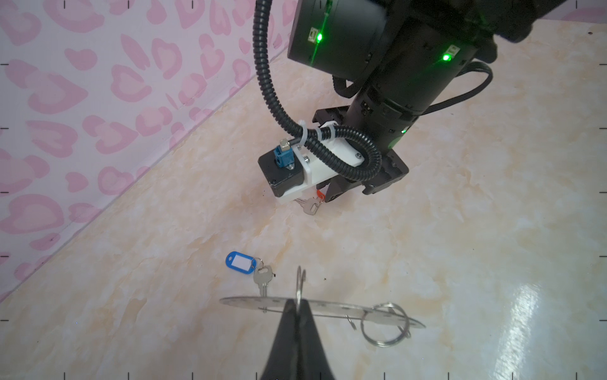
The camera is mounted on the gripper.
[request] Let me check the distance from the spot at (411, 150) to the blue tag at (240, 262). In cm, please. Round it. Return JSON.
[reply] {"value_cm": 30}
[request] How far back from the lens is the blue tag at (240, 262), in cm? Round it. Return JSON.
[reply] {"value_cm": 30}
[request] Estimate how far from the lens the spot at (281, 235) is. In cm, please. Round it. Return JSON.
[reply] {"value_cm": 31}
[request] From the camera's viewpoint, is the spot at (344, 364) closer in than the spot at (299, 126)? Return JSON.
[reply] {"value": false}
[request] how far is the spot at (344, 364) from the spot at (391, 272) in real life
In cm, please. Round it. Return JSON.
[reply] {"value_cm": 11}
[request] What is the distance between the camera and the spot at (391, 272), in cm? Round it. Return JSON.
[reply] {"value_cm": 25}
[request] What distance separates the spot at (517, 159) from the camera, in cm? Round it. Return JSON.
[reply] {"value_cm": 29}
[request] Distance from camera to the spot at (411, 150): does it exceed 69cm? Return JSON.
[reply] {"value": false}
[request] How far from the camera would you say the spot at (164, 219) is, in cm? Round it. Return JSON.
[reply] {"value_cm": 37}
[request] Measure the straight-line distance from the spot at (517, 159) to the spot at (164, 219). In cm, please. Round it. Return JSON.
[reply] {"value_cm": 55}
